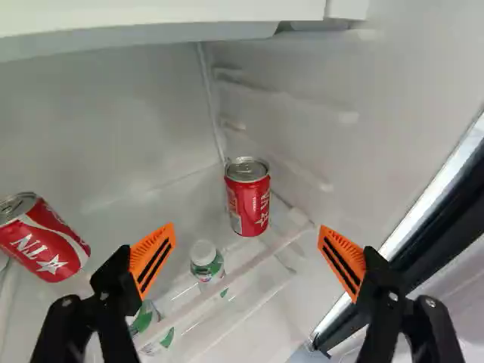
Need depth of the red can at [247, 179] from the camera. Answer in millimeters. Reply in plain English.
Along the camera's viewing axis, the red can at [247, 179] is 199 mm out.
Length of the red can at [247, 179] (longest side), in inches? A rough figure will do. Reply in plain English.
End to end, the red can at [247, 179] spans about 4 in.
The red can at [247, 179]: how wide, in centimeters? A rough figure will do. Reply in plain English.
The real width of the red can at [247, 179] is roughly 5 cm.
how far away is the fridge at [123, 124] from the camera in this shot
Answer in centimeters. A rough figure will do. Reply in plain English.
The camera is separated from the fridge at [123, 124] by 30 cm.
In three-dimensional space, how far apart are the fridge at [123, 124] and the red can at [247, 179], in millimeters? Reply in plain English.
Measured in 3D, the distance from the fridge at [123, 124] to the red can at [247, 179] is 258 mm.
